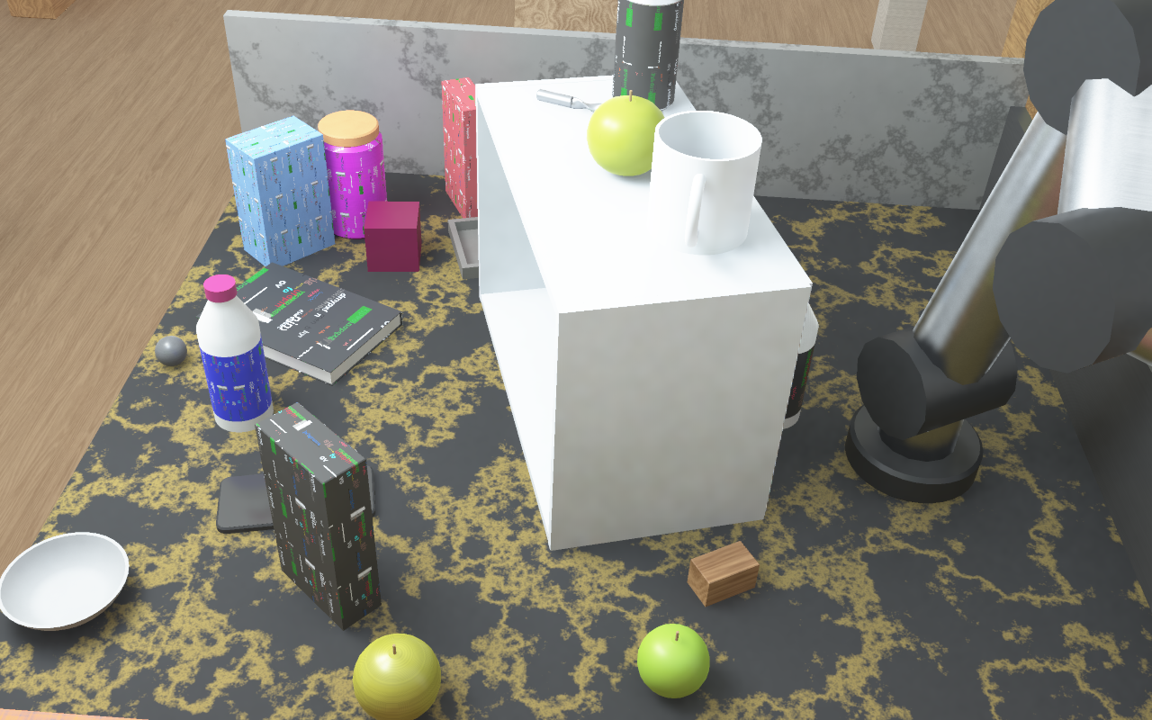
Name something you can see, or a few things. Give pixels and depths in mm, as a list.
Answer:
- bottle (233, 357): 1137 mm
- box (282, 191): 1381 mm

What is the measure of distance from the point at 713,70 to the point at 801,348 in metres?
0.519

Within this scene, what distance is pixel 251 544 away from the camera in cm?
107.7

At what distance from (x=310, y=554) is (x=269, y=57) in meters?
0.833

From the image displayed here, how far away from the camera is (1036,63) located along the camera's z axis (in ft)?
2.791

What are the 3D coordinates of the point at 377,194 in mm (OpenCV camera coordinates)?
(-255, -212, 1464)

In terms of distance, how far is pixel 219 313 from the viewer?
1118 mm

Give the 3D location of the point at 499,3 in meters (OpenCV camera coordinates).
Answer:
(-0.278, -1.303, 4.164)

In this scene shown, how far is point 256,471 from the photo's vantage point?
1.154m

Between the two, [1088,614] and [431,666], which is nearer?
[431,666]

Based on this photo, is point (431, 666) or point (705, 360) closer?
point (431, 666)

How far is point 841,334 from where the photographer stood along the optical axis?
137.3cm

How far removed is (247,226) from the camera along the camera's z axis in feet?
4.675

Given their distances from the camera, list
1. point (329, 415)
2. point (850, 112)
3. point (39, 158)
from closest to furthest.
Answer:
point (329, 415) → point (850, 112) → point (39, 158)

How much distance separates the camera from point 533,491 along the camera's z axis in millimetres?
1146

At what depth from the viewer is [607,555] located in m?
1.084

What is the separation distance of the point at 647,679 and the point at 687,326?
294 mm

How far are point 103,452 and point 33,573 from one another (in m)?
0.174
